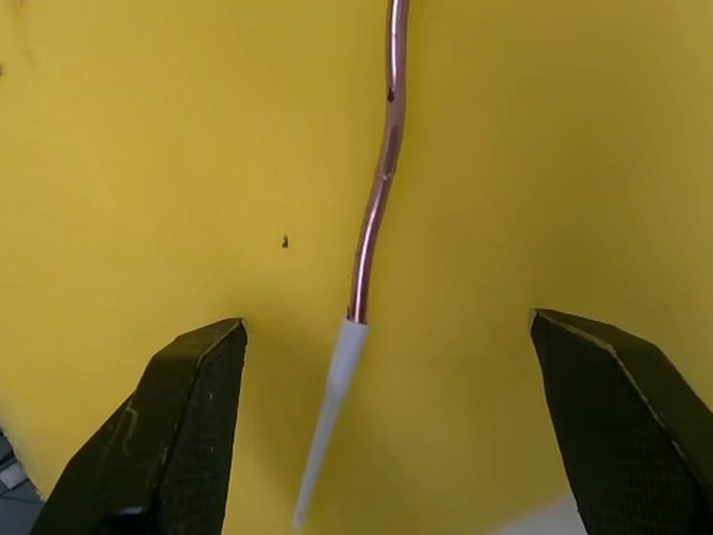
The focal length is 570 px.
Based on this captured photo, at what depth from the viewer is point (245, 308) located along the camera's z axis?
0.102 metres

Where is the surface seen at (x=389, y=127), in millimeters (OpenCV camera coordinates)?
(5, -23, 95)

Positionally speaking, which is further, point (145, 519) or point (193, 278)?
point (193, 278)

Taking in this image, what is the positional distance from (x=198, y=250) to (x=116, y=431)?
0.041m

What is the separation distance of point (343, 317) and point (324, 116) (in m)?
0.035

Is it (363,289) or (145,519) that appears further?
(363,289)

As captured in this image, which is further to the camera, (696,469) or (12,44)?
(12,44)

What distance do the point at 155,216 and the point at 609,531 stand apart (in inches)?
3.35

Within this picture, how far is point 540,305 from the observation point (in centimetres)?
10.5

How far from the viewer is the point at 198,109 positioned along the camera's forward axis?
0.095m

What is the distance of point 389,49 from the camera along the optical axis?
92mm

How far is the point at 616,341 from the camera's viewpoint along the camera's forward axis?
0.081 m

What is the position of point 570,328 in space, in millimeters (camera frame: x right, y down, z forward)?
(34, 10, 91)

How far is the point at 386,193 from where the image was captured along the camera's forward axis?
0.320 feet

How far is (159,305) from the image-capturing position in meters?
0.101

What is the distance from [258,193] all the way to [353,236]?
0.72 inches

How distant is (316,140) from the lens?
9.7 centimetres

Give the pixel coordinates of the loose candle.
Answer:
(381, 172)
